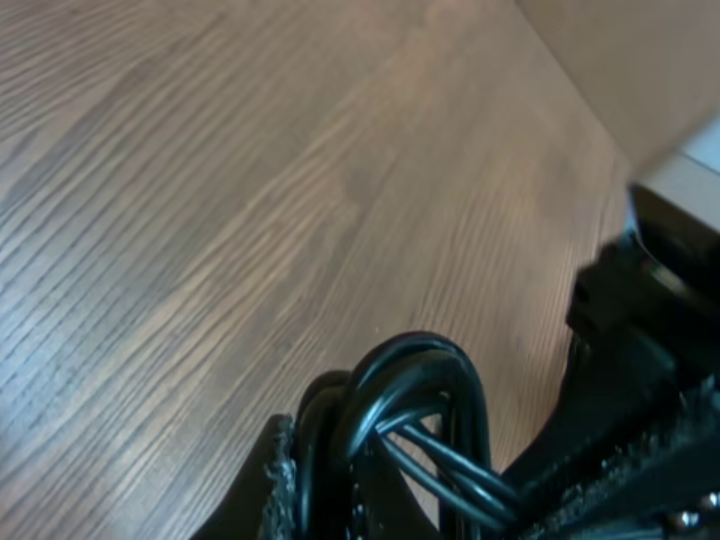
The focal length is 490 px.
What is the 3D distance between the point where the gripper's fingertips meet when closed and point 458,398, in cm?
4.5

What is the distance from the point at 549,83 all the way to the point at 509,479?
0.730 metres

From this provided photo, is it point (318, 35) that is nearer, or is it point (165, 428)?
point (165, 428)

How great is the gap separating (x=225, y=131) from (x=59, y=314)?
175 millimetres

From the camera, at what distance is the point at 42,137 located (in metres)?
0.273

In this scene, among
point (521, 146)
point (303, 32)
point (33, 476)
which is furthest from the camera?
point (521, 146)

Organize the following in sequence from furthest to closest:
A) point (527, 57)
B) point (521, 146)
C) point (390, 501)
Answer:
point (527, 57) → point (521, 146) → point (390, 501)

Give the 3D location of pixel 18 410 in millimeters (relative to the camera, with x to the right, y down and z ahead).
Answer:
(-170, 70, 229)

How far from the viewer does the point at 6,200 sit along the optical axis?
0.252 metres

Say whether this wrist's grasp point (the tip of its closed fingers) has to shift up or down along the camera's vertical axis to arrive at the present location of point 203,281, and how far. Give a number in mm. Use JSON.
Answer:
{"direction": "up", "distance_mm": 27}

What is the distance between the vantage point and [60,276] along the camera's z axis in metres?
0.258

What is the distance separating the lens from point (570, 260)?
0.624 meters

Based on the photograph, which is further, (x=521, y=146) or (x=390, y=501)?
(x=521, y=146)

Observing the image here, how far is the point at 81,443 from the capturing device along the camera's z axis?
24.3cm

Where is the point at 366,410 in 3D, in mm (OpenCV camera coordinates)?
(1, 27, 93)

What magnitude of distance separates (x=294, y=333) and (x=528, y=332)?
0.287 meters

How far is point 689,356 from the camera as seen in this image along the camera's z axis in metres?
0.139

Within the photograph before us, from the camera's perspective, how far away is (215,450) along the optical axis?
28.5cm

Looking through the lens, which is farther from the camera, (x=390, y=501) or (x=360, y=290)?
(x=360, y=290)

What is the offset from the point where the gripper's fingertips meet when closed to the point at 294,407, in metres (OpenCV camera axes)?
(-0.037, 0.059, 0.232)

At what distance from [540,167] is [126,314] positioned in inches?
21.58

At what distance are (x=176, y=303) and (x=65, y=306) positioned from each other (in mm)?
62

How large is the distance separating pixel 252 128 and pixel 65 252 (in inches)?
6.69

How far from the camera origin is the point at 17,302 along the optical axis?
241 mm

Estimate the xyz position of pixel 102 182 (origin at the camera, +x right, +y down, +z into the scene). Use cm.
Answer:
(-15.8, -5.4, 28.8)

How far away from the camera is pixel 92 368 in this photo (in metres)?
0.255

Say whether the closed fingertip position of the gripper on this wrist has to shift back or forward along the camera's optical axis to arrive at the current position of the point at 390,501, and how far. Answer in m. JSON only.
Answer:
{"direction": "back", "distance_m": 0.032}
